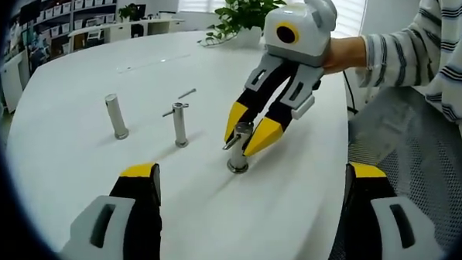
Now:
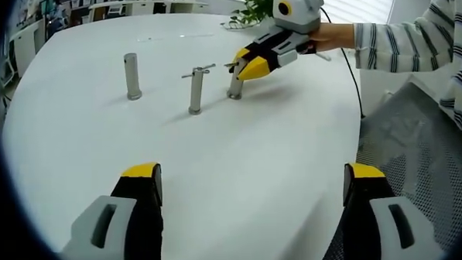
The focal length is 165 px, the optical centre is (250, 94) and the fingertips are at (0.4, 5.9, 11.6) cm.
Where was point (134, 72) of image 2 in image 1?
[117, 113]
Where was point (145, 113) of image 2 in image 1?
[133, 151]
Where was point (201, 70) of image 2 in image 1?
[180, 106]
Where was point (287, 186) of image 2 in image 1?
[283, 203]
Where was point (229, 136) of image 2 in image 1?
[218, 165]
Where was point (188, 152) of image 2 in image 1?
[181, 186]
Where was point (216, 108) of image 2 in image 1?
[202, 138]
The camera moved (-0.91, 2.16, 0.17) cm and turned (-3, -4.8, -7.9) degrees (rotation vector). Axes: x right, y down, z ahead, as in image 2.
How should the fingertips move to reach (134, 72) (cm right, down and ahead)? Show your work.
Match in image 1: (117, 113)
Lens distortion: too large to triangulate
Estimated depth: about 18.4 cm
Right of the camera: about -15.8 cm
Down from the camera: about -3.1 cm
From the fingertips = (right, down, depth) - fingertips = (-15.8, -3.1, 18.4) - (0.4, 5.9, 11.6) = (-16.2, -9.0, 6.8) cm
Between the fingers? no
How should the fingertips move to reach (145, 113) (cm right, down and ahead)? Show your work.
Match in image 1: (133, 151)
Lens distortion: too large to triangulate
Estimated depth: about 18.5 cm
Right of the camera: about -13.9 cm
Down from the camera: about 2.5 cm
From the fingertips = (right, down, depth) - fingertips = (-13.9, 2.5, 18.5) - (0.4, 5.9, 11.6) = (-14.3, -3.4, 6.9) cm
Between the fingers? no
